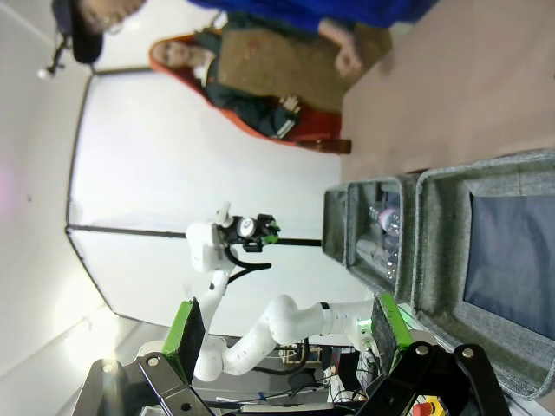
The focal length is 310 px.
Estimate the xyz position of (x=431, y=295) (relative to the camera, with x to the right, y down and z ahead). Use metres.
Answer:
(0.230, 0.123, 0.426)

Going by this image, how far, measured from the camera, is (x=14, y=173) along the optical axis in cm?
139.1

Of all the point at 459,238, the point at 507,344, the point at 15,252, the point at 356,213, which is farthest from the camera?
the point at 15,252

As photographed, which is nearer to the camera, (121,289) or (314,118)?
(314,118)

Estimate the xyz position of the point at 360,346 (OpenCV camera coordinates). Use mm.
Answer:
(285, 458, 1007)

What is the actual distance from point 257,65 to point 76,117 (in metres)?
1.12

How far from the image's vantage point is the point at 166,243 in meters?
1.58

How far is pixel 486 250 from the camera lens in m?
0.36

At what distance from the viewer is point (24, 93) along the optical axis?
4.608 feet

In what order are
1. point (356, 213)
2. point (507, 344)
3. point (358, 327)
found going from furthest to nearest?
1. point (358, 327)
2. point (356, 213)
3. point (507, 344)

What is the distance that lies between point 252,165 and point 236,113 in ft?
0.89

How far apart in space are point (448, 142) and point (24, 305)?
213.5 cm

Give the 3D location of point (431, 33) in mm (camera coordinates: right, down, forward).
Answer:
(303, -358, 502)

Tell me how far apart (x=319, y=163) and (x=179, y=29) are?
3.334 feet

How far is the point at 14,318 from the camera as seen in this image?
128.7cm

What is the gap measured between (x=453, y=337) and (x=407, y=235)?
7.16 inches

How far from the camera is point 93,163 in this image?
4.923 feet

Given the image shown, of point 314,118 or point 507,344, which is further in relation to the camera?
point 314,118

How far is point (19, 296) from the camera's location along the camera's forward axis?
1363mm

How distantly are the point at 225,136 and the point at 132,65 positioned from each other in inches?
29.02

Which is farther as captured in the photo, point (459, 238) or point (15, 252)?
point (15, 252)

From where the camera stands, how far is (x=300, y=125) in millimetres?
1426

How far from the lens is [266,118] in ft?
4.66
